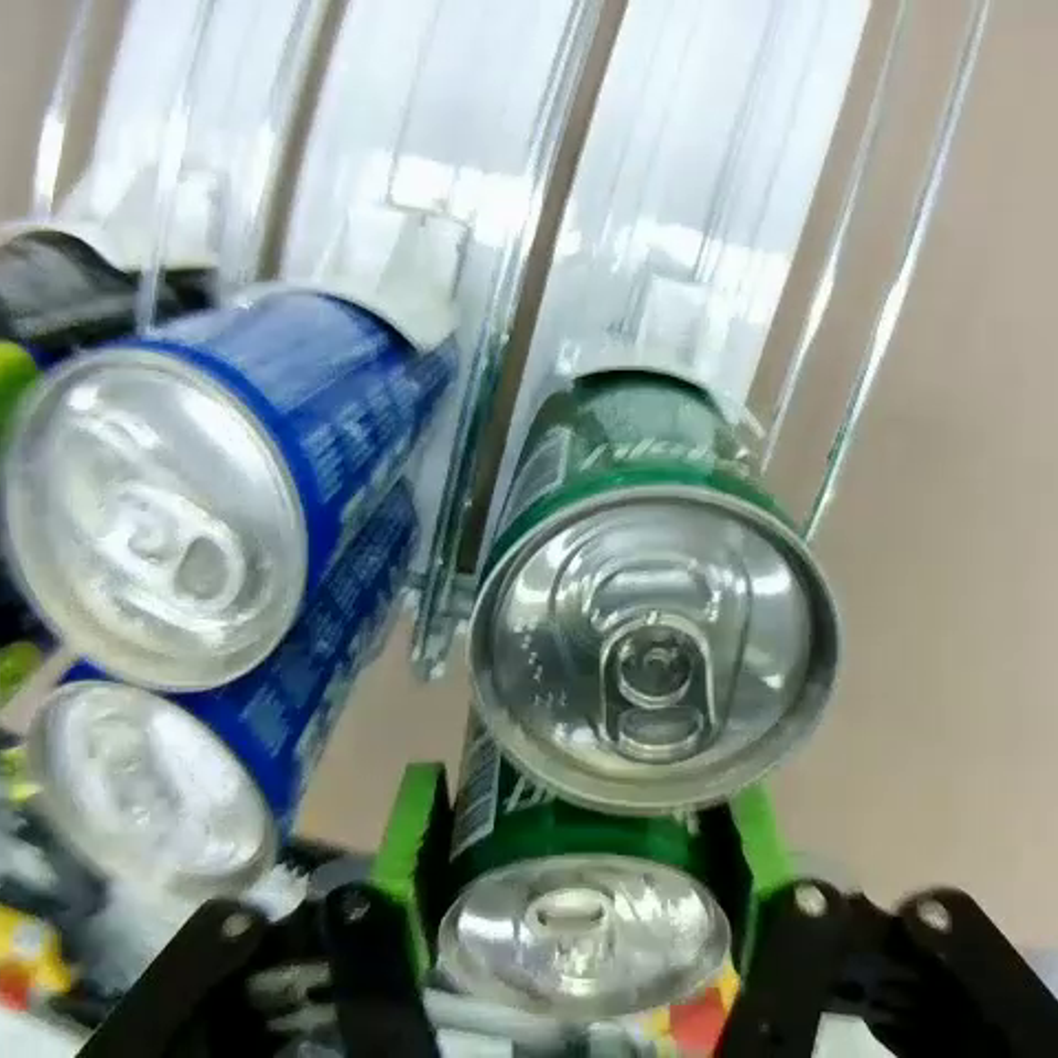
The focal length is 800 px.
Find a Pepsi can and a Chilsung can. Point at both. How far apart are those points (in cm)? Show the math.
Pepsi can: at (175, 792), depth: about 11.8 cm
Chilsung can: at (655, 640), depth: about 9.6 cm
Difference in the image plane: about 8.4 cm
Depth difference = 11.8 - 9.6 = 2.2 cm
Total distance = sqrt(difference in the image plane^2 + depth difference^2) = sqrt(8.4^2 + 2.2^2) = 8.7 cm
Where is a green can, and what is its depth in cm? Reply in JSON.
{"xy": [583, 915], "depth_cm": 11.1}
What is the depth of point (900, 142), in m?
0.20
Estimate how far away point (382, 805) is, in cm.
30.1
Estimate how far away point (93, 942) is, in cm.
54.0
